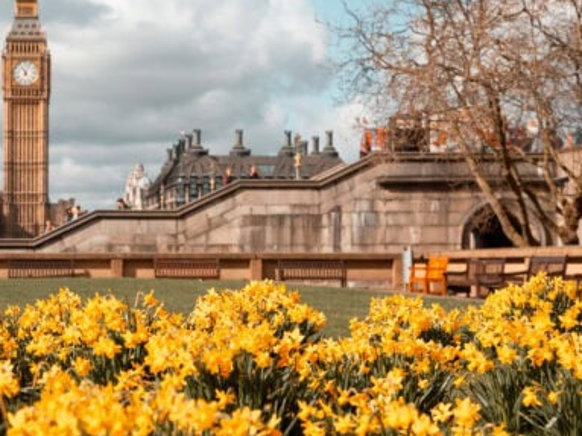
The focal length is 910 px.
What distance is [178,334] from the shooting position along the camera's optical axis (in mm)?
4938

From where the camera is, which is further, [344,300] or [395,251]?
[395,251]

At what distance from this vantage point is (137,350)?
5.60 m

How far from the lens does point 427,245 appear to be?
25.4 metres

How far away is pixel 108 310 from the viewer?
5761 millimetres

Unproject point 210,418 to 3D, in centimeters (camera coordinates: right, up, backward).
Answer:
(-25, -63, -285)

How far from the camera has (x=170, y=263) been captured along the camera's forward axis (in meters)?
22.7

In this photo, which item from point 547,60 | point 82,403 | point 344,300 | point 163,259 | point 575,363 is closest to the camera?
point 82,403

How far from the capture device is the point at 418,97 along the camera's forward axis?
19573mm

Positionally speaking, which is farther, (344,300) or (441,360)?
(344,300)

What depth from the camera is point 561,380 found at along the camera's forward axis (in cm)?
507

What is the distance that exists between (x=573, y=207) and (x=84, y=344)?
53.1 ft

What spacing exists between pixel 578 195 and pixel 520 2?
13.4 feet

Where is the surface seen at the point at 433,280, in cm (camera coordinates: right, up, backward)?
(283, -125, -1894)

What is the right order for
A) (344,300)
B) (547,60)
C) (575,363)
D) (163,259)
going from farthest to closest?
(163,259) > (547,60) > (344,300) > (575,363)

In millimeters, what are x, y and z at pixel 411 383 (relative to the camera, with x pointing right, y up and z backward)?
(633, -888, -5043)

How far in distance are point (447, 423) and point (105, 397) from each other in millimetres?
2223

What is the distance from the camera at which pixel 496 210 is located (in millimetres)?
21212

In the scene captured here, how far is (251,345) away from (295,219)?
2037cm

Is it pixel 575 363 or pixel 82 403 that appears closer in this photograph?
pixel 82 403

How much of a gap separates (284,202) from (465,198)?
16.0 ft

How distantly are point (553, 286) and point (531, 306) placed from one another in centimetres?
91

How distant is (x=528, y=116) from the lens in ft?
62.8
